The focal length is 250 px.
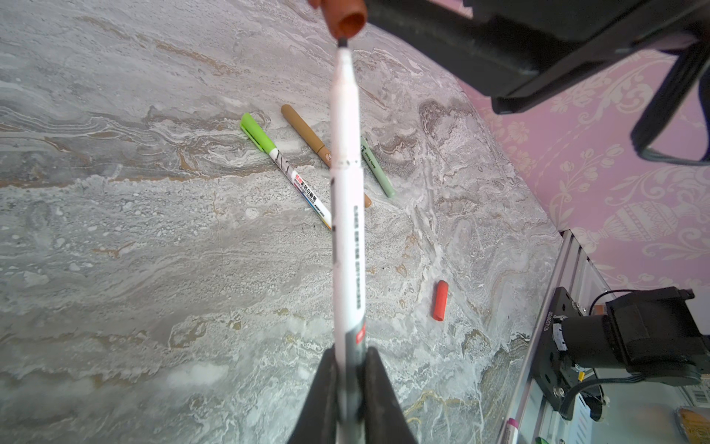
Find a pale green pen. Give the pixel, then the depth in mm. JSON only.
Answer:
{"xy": [378, 171], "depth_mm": 309}

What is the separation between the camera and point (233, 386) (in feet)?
0.548

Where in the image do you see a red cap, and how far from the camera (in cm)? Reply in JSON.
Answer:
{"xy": [440, 300], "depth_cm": 27.9}

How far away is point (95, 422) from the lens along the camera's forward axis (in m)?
0.132

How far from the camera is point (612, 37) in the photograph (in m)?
0.062

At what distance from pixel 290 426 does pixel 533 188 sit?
68.0 cm

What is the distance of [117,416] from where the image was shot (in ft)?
0.449

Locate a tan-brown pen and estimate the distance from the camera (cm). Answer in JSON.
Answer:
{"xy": [306, 132], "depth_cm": 27.1}

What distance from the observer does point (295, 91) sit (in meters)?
0.301

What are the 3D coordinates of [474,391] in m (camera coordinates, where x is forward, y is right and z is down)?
(0.267, 0.131, 0.174)

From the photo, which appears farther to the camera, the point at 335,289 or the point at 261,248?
the point at 261,248

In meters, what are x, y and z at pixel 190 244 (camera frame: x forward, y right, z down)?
(0.185, -0.120, 0.018)

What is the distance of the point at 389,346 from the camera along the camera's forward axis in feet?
0.777

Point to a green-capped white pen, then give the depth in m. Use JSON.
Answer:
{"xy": [283, 169], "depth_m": 0.242}

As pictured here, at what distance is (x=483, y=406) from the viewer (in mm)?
265

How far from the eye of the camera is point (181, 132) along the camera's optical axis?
213 millimetres

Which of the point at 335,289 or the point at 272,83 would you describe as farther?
the point at 272,83

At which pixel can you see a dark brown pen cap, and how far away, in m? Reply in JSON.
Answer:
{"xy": [348, 17], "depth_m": 0.067}

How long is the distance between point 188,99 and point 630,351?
0.546 meters

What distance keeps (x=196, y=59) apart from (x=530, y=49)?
28.9cm

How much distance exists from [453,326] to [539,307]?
0.213m

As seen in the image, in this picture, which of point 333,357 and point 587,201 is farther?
point 587,201
